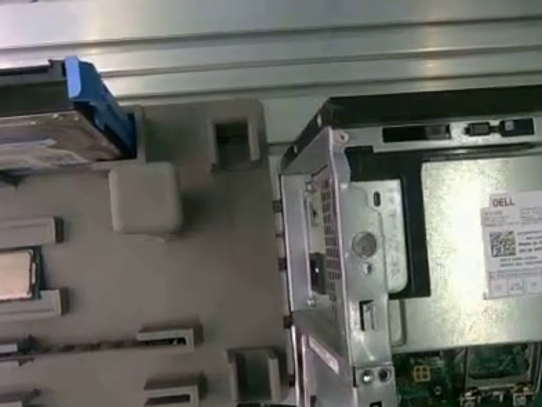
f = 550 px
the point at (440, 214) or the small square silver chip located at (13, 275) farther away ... small square silver chip located at (13, 275)
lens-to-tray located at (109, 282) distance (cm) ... 35.5
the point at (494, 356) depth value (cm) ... 36.9
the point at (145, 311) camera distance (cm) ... 35.6
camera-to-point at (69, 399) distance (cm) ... 34.7
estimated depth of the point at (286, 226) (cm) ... 36.8
